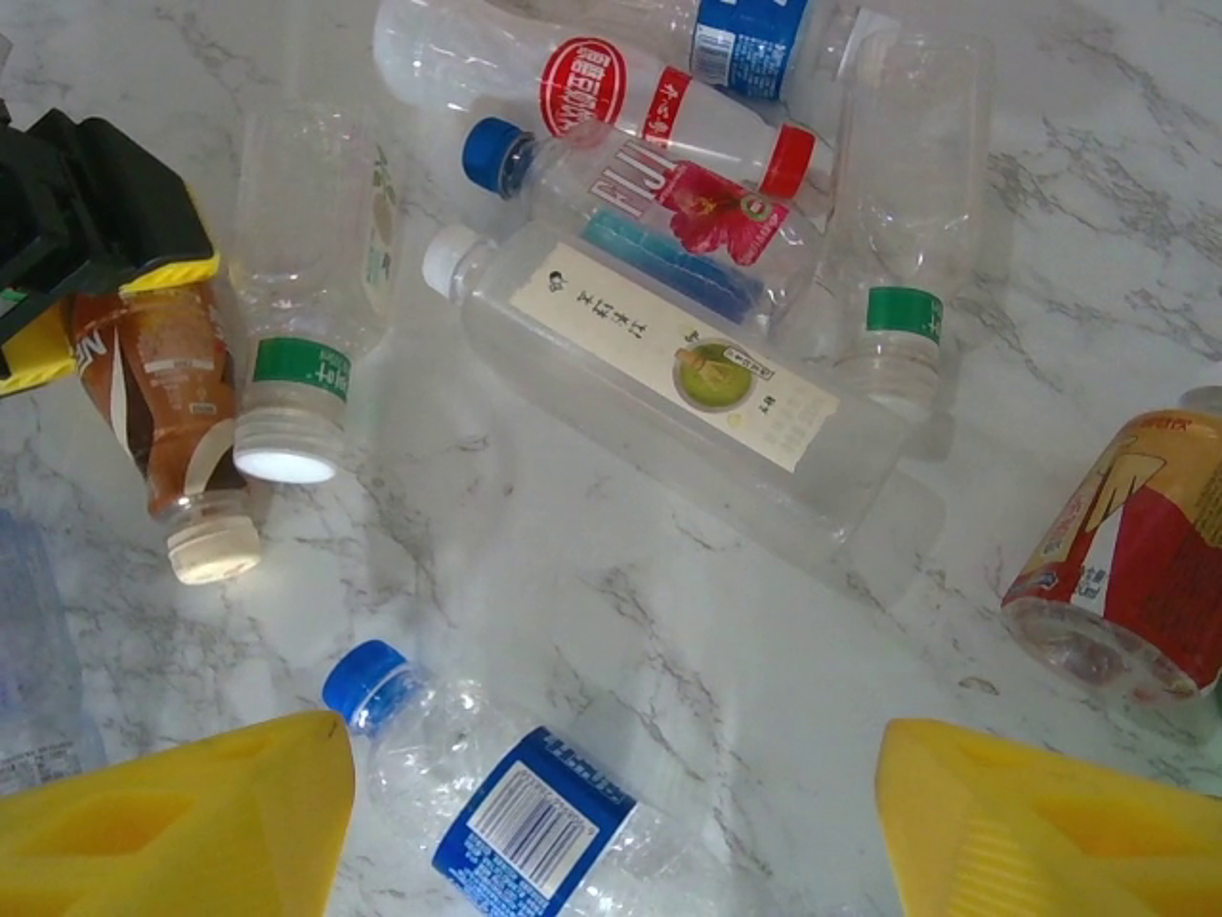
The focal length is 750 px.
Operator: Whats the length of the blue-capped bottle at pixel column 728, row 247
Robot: About 16.1 centimetres.
